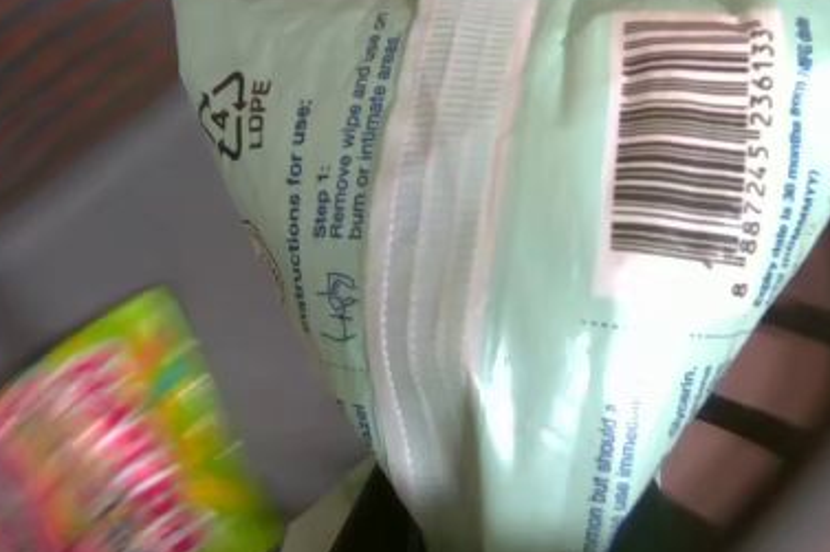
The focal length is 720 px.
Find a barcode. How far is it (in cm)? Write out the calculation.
Position in the image: (687, 122)
Opposite edges: (682, 259), (698, 17)
Apparent size = sqrt((698 - 682)**2 + (259 - 17)**2) = 243 px
True size ~ 2.3 cm
Depth = focal length * true size / apparent size = 720 * 2.3 / 243 = 6.8 cm
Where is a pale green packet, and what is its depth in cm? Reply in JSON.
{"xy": [650, 91], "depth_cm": 6.7}
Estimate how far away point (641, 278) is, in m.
0.066
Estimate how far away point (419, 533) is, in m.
0.067
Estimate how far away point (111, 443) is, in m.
0.349
